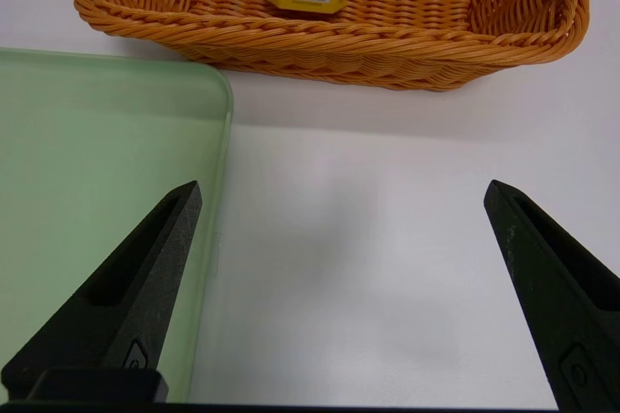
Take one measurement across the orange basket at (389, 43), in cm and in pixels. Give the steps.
Physical size ≈ 25.2 cm
Edge pixels: (163, 45), (578, 45)
Size in the image = 578 - 163 = 415 px
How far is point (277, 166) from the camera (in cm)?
27.8
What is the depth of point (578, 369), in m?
0.073
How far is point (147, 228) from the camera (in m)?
0.093
